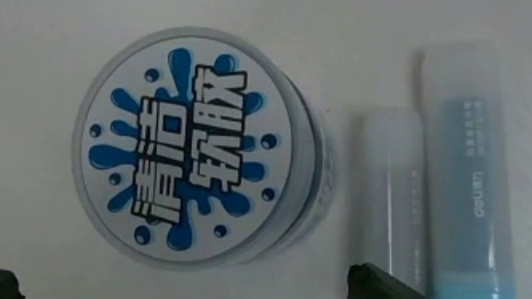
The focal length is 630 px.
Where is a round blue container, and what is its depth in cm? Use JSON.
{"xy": [203, 160], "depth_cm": 16.2}
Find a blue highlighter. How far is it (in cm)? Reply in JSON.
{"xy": [462, 96], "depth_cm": 19.9}
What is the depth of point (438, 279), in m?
0.20
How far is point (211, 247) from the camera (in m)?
0.16
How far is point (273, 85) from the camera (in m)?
0.16
